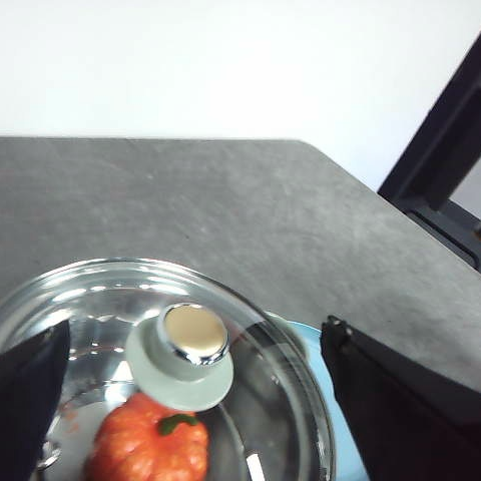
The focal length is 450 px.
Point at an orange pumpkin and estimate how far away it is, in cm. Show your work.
Pixel: (148, 445)
Opposite edges: (95, 436), (208, 436)
Size in the image = 208 - 95 = 113 px
Physical size ~ 7.8 cm
Depth = focal length * physical size / size in the image = 450 * 7.8 / 113 = 31.1 cm
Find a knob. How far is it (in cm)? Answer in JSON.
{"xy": [190, 346], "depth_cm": 26.2}
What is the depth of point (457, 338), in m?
0.713
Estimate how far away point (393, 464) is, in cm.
9.7
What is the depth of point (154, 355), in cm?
26.8
